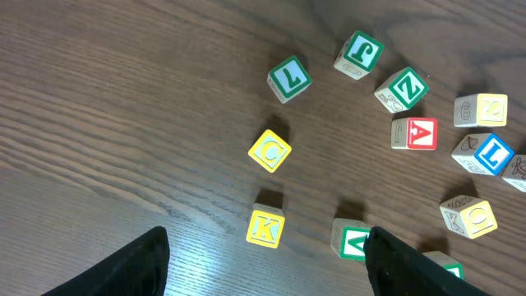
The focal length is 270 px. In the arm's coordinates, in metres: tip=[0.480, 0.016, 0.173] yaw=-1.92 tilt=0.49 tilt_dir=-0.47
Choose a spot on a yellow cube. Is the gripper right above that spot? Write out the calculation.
Yellow cube: pixel (271, 149)
Spot straight below the gripper: (252, 185)
Offset right in the image ≈ 0.015 m
Offset up in the image ≈ 0.036 m
Image right, in the arm's axes = (cos(yaw), sin(yaw)) = (cos(-1.92), sin(-1.92)) = (-0.342, -0.940)
Image up, in the arm's axes = (-sin(yaw), cos(yaw)) = (0.940, -0.342)
Move = offset right × image right + offset up × image up = 0.015 × (-0.342, -0.940) + 0.036 × (0.940, -0.342) = (0.029, -0.026) m
Target = tip + move = (0.480, 0.016) + (0.029, -0.026) = (0.509, -0.010) m
Distance to move = √(0.029² + (-0.026)²) = 0.039 m
Lined up (within 0.02 m)? 0.039 ≥ 0.02, so no
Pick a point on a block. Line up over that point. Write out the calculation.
Block: pixel (482, 153)
Spot straight below the gripper: (252, 185)
Offset right in the image ≈ 0.219 m
Offset up in the image ≈ 0.036 m
Image right, in the arm's axes = (cos(yaw), sin(yaw)) = (cos(-1.92), sin(-1.92)) = (-0.342, -0.940)
Image up, in the arm's axes = (-sin(yaw), cos(yaw)) = (0.940, -0.342)
Move = offset right × image right + offset up × image up = 0.219 × (-0.342, -0.940) + 0.036 × (0.940, -0.342) = (-0.041, -0.218) m
Target = tip + move = (0.480, 0.016) + (-0.041, -0.218) = (0.439, -0.202) m
Distance to move = √((-0.041)² + (-0.218)²) = 0.222 m
Lined up before moving (within 0.02 m)? 0.222 ≥ 0.02, so no
